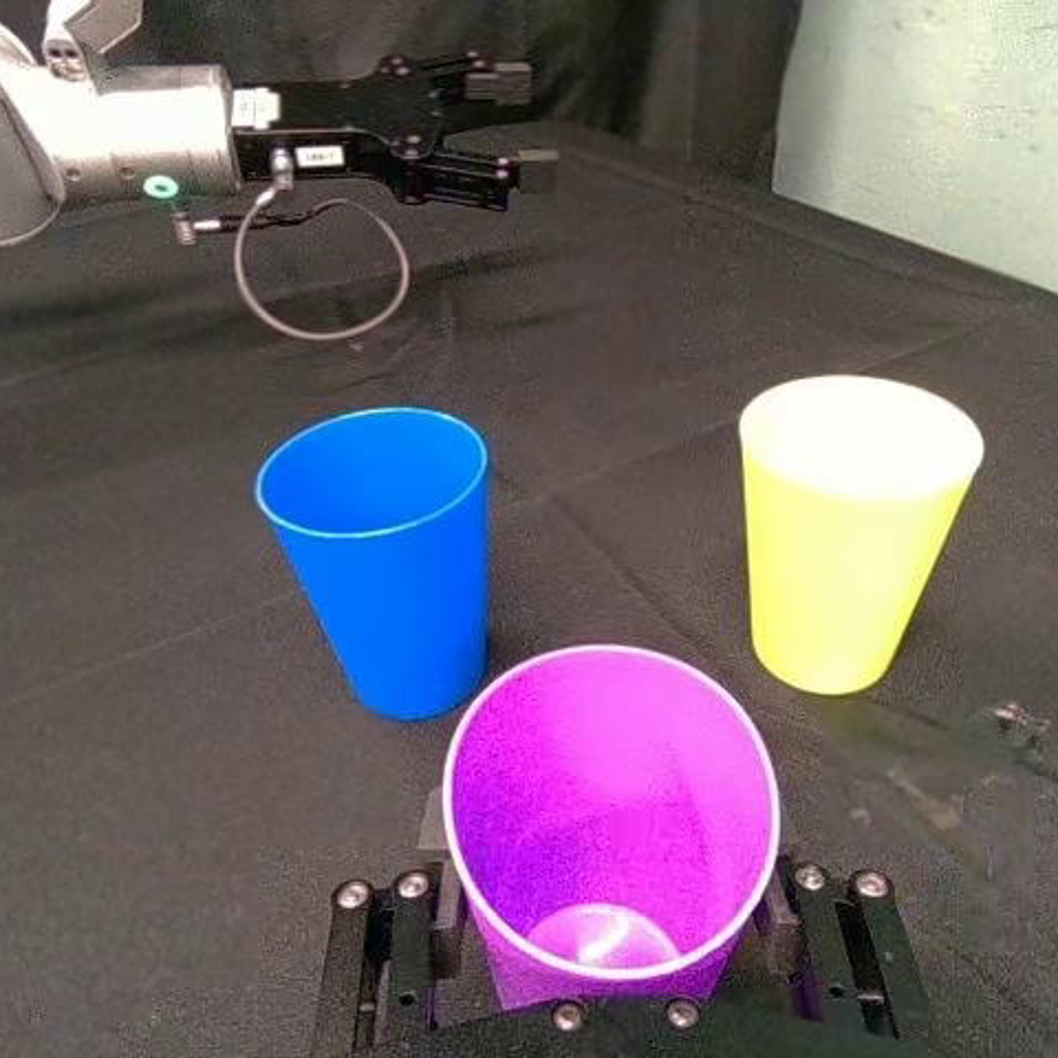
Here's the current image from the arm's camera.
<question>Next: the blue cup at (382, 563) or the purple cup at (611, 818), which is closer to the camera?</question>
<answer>the purple cup</answer>
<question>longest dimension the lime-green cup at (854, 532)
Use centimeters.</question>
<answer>9.5 centimeters</answer>
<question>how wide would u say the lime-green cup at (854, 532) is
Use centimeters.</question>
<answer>5.4 centimeters</answer>
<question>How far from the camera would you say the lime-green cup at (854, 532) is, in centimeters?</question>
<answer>21.8 centimeters</answer>
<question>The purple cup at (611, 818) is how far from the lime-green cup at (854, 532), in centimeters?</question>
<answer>9.4 centimeters</answer>
